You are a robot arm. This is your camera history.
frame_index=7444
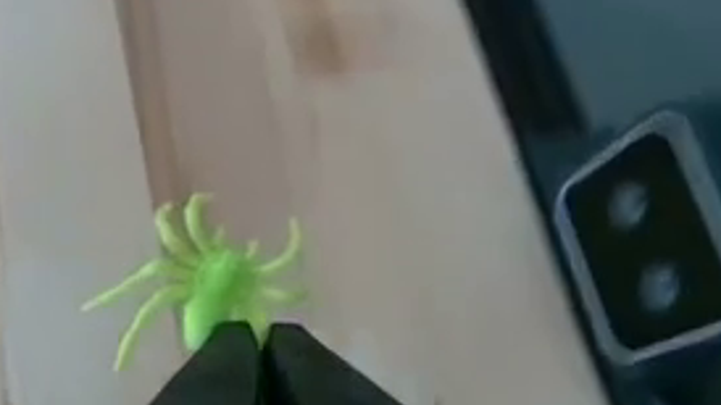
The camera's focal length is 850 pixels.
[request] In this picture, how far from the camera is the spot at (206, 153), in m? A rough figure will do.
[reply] ~0.21 m
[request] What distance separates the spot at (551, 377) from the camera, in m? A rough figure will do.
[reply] ~0.21 m
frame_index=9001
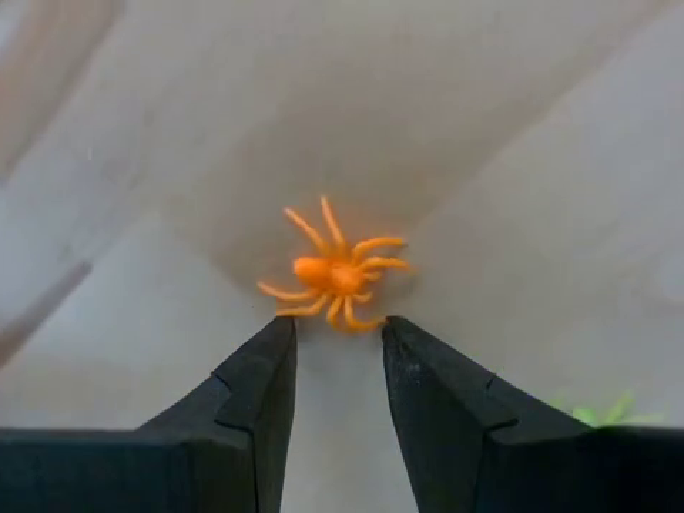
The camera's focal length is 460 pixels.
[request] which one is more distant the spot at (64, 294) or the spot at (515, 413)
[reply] The spot at (64, 294)
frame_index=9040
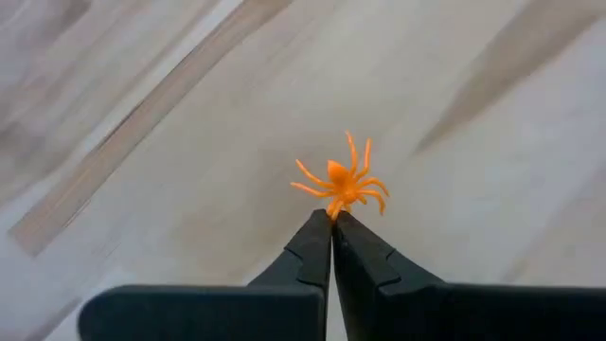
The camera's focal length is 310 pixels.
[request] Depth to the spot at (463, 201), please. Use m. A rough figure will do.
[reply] ~0.14 m
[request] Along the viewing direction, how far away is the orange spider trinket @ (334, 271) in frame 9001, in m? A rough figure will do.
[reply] ~0.10 m
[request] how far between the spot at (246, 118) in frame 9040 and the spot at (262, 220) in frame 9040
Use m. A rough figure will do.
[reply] ~0.05 m
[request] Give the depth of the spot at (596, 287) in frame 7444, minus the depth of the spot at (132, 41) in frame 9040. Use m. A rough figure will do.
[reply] 0.07 m
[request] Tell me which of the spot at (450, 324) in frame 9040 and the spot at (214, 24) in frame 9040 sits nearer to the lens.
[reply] The spot at (450, 324) in frame 9040
